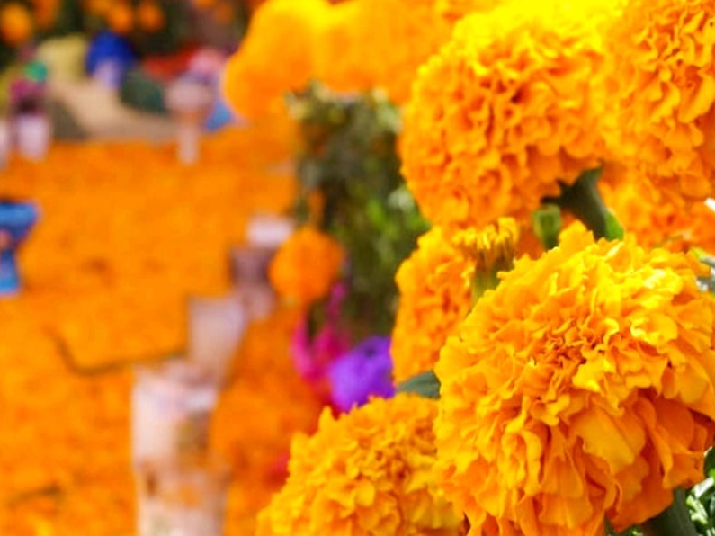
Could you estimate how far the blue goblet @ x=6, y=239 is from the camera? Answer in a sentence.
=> The camera is separated from the blue goblet @ x=6, y=239 by 364.8 cm.
